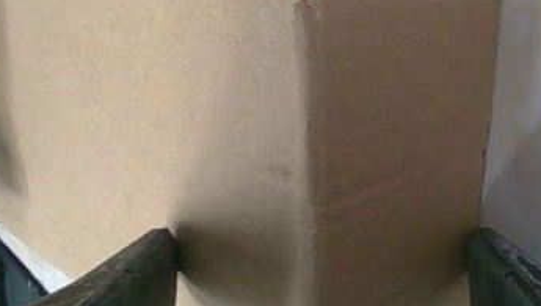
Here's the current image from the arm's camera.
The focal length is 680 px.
Prompt: If I'm looking through this camera, how far away is the spot at (173, 261) in centimetres? No need to be exact. Don't use digits.
Response: fourteen centimetres

Prompt: how far apart the spot at (286, 51) and the spot at (475, 200)
Report lengths in centimetres. No need to be exact. Don't use digits.
Response: six centimetres

Prompt: Report the depth value at the spot at (411, 153). Report lengths in centimetres. No need to be exact. Don't use digits.
Response: twelve centimetres

Prompt: Can you tell how far the spot at (286, 51) is from the camera in centimetres? No need to be exact. Don't use digits.
Response: eleven centimetres

Prompt: Is the spot at (339, 87) in excess of 20 centimetres from the lens? Write 1 for yes and 0 for no.
Response: 0

Prompt: Find which of the spot at (356, 222) and the spot at (475, 200) lies farther from the camera.
Response: the spot at (475, 200)

